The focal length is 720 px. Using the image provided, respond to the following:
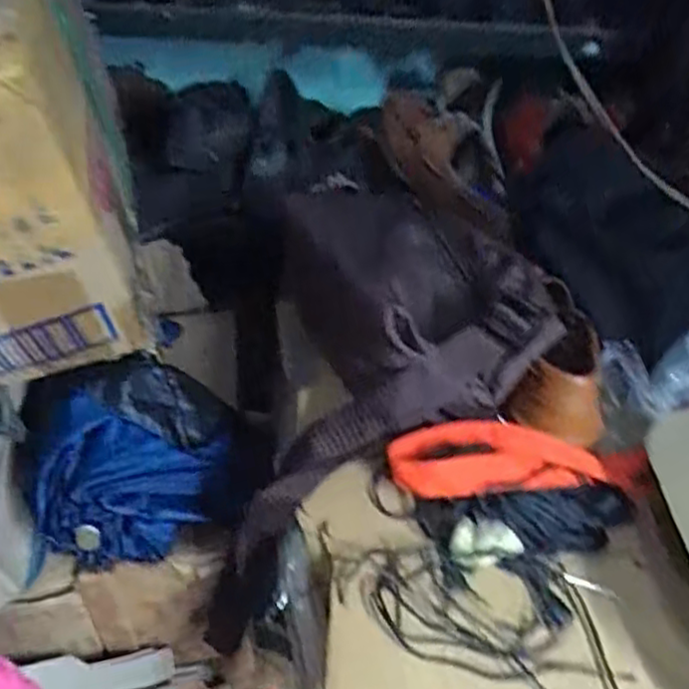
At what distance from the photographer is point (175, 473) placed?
51.9 centimetres

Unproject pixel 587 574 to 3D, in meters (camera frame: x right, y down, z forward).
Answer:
(0.146, 0.137, 0.428)

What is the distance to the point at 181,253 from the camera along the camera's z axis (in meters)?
0.775

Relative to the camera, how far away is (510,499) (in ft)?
1.435

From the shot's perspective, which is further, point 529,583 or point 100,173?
point 100,173

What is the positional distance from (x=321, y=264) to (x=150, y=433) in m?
0.210

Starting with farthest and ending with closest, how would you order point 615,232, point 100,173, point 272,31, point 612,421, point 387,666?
point 272,31
point 615,232
point 612,421
point 100,173
point 387,666

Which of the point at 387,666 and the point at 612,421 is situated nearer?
the point at 387,666

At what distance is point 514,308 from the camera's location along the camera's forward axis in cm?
47.4

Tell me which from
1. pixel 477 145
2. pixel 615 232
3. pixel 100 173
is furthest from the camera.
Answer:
pixel 477 145

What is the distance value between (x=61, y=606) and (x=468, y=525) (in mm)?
305

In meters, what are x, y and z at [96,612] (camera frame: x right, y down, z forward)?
(-0.185, 0.199, 0.531)

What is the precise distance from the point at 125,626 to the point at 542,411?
1.154 ft

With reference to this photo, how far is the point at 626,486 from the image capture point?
47.6 cm

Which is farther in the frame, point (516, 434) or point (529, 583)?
point (516, 434)

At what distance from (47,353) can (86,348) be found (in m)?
0.023

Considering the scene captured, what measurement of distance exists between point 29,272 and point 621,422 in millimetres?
406

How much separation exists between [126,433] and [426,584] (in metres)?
0.236

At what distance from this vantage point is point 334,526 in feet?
1.455

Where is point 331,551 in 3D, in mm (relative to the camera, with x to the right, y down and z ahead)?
(-8, 125, 434)

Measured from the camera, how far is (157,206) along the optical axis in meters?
0.722

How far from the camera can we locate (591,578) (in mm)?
427

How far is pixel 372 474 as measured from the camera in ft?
1.575
